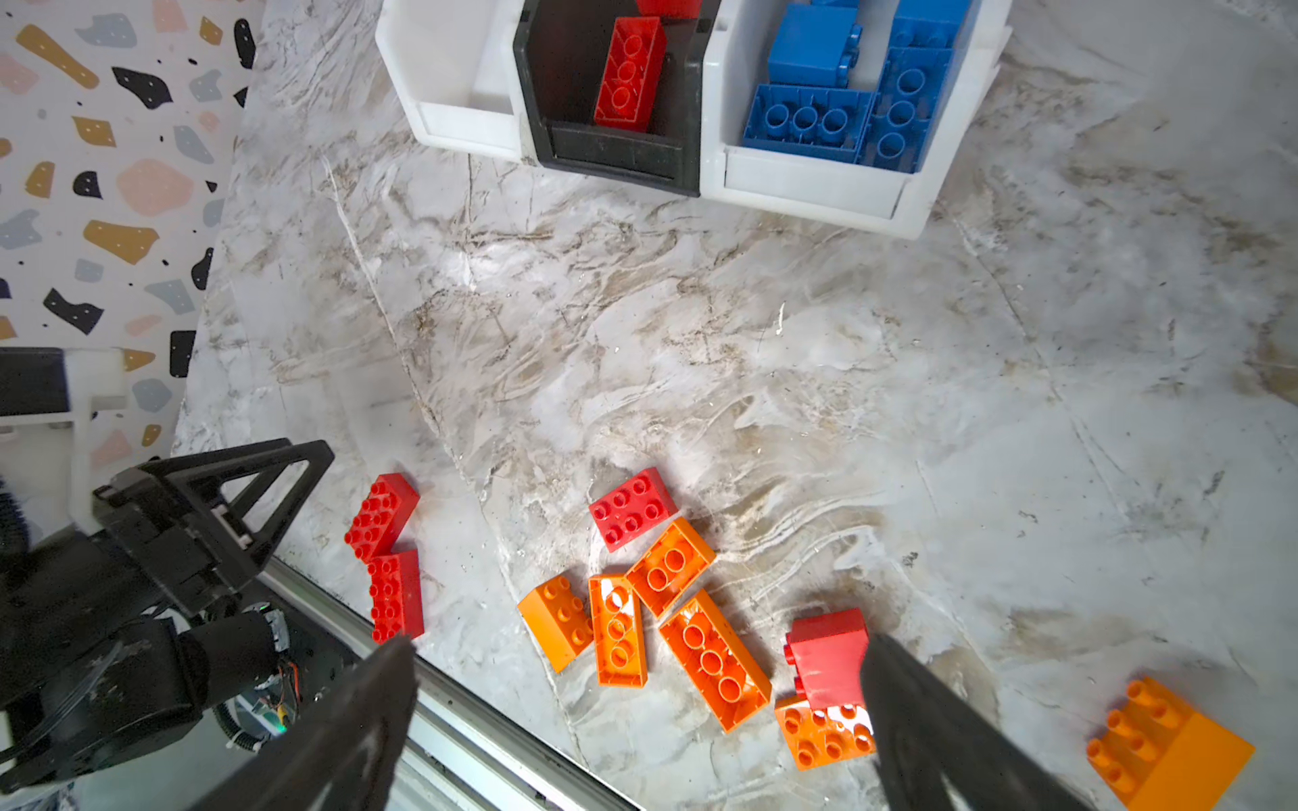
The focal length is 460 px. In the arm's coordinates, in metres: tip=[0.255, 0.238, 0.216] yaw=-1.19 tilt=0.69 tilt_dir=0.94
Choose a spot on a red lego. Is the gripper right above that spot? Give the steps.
Red lego: pixel (637, 505)
Where the gripper would land: (766, 523)
Offset right in the image ≈ -0.076 m
Offset up in the image ≈ 0.009 m
Image right, in the arm's axes = (cos(yaw), sin(yaw)) = (cos(-1.19), sin(-1.19)) = (0.372, -0.928)
Image up, in the arm's axes = (-sin(yaw), cos(yaw)) = (0.928, 0.372)
Move = offset right × image right + offset up × image up = -0.076 × (0.372, -0.928) + 0.009 × (0.928, 0.372) = (-0.020, 0.074) m
New position = tip + move = (0.255, 0.238) + (-0.020, 0.074) = (0.235, 0.312) m
Length of the move = √((-0.020)² + 0.074²) = 0.077 m
Lined up (within 0.02 m)? 0.077 ≥ 0.02, so no
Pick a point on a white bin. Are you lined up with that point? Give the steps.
White bin: pixel (867, 198)
Where the gripper would land: (766, 523)
Offset right in the image ≈ 0.060 m
Offset up in the image ≈ 0.159 m
Image right, in the arm's axes = (cos(yaw), sin(yaw)) = (cos(-1.19), sin(-1.19)) = (0.372, -0.928)
Image up, in the arm's axes = (-sin(yaw), cos(yaw)) = (0.928, 0.372)
Move = offset right × image right + offset up × image up = 0.060 × (0.372, -0.928) + 0.159 × (0.928, 0.372) = (0.170, 0.003) m
New position = tip + move = (0.255, 0.238) + (0.170, 0.003) = (0.425, 0.241) m
Length of the move = √(0.170² + 0.003²) = 0.170 m
Lined up (within 0.02 m)? 0.170 ≥ 0.02, so no
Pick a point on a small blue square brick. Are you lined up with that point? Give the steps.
Small blue square brick: pixel (818, 40)
Where the gripper would land: (766, 523)
Offset right in the image ≈ 0.041 m
Offset up in the image ≈ 0.245 m
Image right, in the arm's axes = (cos(yaw), sin(yaw)) = (cos(-1.19), sin(-1.19)) = (0.372, -0.928)
Image up, in the arm's axes = (-sin(yaw), cos(yaw)) = (0.928, 0.372)
Move = offset right × image right + offset up × image up = 0.041 × (0.372, -0.928) + 0.245 × (0.928, 0.372) = (0.243, 0.053) m
New position = tip + move = (0.255, 0.238) + (0.243, 0.053) = (0.498, 0.291) m
Length of the move = √(0.243² + 0.053²) = 0.249 m
Lined up (within 0.02 m)? 0.249 ≥ 0.02, so no
